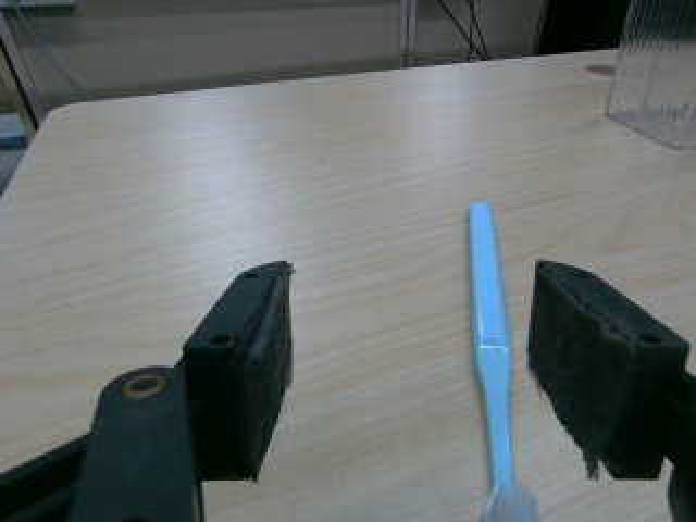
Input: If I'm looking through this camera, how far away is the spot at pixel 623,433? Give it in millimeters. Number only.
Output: 69
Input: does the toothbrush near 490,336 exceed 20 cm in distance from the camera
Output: no
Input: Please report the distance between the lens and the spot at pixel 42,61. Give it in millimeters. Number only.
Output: 1280
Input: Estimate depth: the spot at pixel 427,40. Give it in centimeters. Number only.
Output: 158.7
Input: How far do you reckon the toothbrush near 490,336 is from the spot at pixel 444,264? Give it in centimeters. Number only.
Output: 5.2
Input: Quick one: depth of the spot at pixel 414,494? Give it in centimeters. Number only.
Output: 12.7
